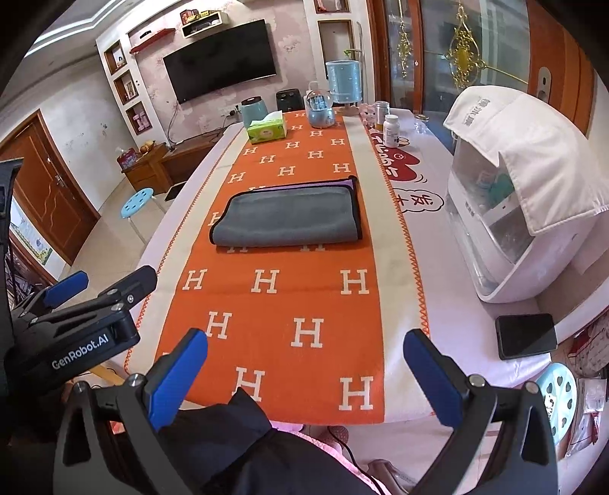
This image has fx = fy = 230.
How much is the distance from the surface at <410, 440> to the surface at <345, 169>? Tell me briefly.
Around 104.8 centimetres, point to point.
How far is the surface at <353, 271> from the surface at <321, 326>? Tell me briefly.
10.9 centimetres
Length of the straight line joining the surface at <162, 162> and the surface at <461, 195>? Tell me briefly.
Looks like 272.0 centimetres.
Looking at this photo, what's the depth of the surface at <410, 440>? Tell me briefly.
68.6 centimetres.
What's the distance to the surface at <321, 326> from the camera position? Tell me briefly.
Around 32.9 centimetres.
Can you tell how far the surface at <345, 169> is from the camera? Tell me briefly.
Somewhere near 57.0 centimetres.
how far away is the surface at <461, 195> from the camera in this shot
Answer in a sentence.
It's 31.0 centimetres away.
